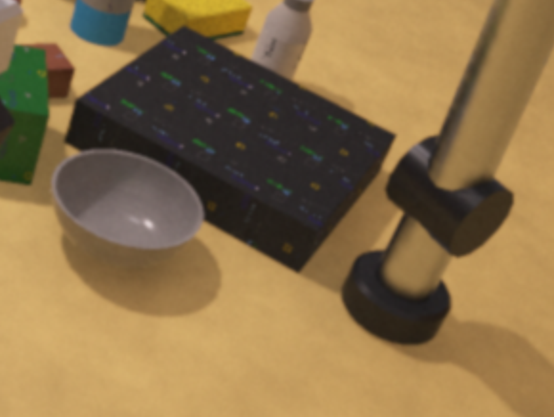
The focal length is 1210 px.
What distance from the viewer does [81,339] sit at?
2.984 ft

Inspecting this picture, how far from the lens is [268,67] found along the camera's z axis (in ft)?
4.201

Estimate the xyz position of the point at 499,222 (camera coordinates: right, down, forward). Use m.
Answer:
(0.178, 0.011, 1.001)

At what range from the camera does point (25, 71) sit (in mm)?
1038

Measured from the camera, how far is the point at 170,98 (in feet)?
3.717

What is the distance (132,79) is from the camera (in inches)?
44.79

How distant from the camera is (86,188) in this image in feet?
3.377

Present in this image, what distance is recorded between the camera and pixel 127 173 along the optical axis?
104.4cm

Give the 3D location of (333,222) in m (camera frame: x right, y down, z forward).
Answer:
(0.050, 0.013, 1.108)

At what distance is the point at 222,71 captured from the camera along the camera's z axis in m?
1.206

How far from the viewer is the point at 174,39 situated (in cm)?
122.7
